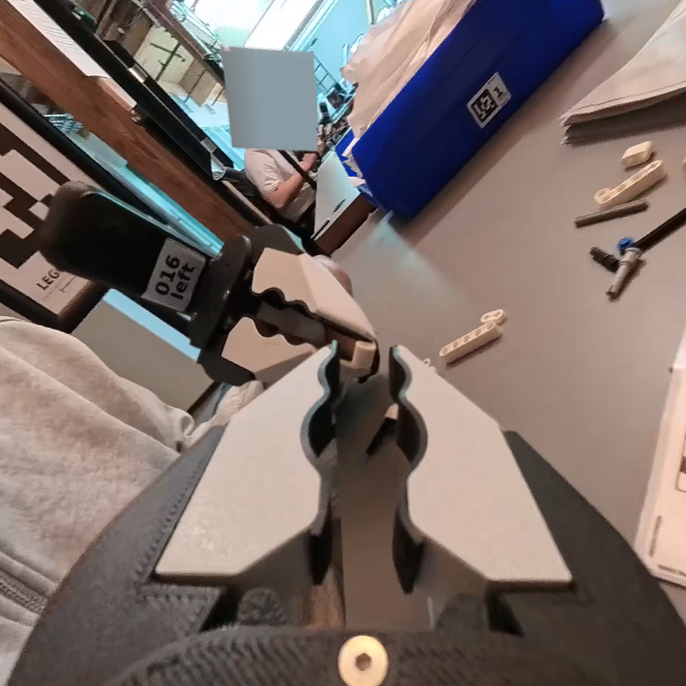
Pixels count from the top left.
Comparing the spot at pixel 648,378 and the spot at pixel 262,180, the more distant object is the spot at pixel 262,180.
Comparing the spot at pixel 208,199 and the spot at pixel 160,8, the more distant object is the spot at pixel 160,8.
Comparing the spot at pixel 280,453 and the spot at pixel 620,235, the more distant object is the spot at pixel 620,235.
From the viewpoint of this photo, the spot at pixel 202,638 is 0.049 metres away.
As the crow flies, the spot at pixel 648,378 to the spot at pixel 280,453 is 0.146 metres.
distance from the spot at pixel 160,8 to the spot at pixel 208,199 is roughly 4.884 metres
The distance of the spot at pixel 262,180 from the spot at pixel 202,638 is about 2.450 metres.
